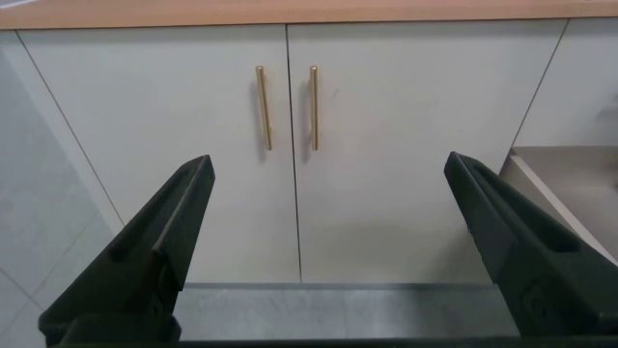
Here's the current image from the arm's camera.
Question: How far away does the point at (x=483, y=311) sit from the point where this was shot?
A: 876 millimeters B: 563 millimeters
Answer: A

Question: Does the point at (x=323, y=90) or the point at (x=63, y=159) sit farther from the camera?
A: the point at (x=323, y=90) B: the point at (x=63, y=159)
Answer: B

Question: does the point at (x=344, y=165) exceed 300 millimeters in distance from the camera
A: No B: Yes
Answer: B

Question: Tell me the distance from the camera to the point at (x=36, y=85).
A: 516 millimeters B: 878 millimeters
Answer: A

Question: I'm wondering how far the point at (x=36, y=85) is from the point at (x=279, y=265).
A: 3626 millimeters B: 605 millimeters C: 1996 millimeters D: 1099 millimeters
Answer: B

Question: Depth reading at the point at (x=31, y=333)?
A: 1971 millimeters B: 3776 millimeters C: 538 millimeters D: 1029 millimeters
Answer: C

